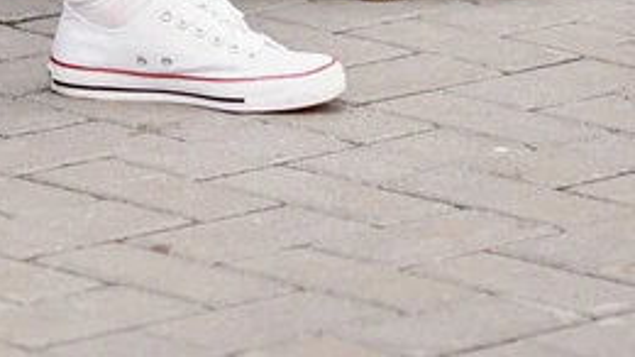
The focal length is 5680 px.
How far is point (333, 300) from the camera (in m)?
6.73
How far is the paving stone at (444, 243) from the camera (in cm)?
702.7
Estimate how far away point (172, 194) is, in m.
7.35
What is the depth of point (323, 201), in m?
7.32
